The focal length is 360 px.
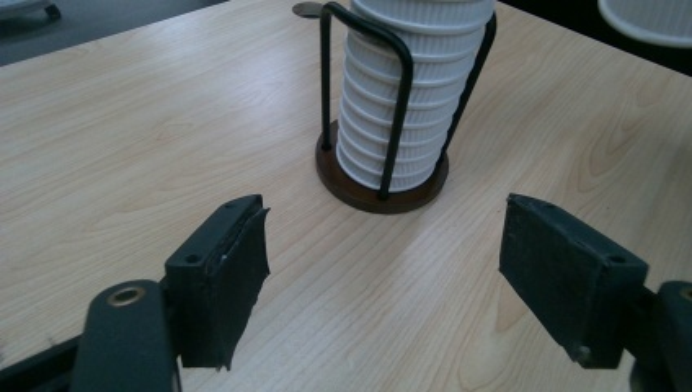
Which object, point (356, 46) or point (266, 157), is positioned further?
point (266, 157)

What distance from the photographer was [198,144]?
0.953 feet

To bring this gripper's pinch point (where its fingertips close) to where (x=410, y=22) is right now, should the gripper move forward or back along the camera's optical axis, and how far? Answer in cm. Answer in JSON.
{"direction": "forward", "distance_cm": 5.2}

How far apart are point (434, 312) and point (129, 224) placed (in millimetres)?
209

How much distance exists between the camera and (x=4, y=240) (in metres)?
0.22

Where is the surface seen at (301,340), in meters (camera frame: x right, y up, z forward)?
(-0.026, -0.082, 0.200)

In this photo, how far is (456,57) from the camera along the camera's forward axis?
18.3cm

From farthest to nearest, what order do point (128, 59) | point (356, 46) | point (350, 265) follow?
point (128, 59)
point (350, 265)
point (356, 46)

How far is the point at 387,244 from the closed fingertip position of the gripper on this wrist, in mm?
135

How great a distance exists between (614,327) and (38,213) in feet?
1.02

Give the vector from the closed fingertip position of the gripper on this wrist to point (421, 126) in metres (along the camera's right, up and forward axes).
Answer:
(0.036, 0.049, 0.100)

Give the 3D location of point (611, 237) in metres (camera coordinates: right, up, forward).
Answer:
(0.199, -0.031, 0.264)

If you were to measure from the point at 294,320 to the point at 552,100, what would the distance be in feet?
1.13

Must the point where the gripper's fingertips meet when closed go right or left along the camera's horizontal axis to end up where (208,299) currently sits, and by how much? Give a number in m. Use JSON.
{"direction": "left", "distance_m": 0.036}

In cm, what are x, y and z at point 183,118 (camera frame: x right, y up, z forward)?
(-14.3, 6.8, 31.0)

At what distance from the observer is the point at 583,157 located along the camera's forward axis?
12.55 inches

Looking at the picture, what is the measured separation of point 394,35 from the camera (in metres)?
0.17

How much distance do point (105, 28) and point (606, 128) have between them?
1.87 metres

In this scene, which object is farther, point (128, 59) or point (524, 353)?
point (128, 59)

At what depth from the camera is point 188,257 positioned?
0.227 feet

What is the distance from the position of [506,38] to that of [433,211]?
0.32 m

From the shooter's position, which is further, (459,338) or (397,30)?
(459,338)

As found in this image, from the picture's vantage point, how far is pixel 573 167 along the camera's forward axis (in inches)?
12.19

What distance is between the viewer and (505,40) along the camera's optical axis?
449mm

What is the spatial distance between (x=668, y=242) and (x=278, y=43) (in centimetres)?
40.6

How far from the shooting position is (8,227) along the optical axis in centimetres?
23.0

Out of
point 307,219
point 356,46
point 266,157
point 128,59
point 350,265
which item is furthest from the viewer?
point 128,59
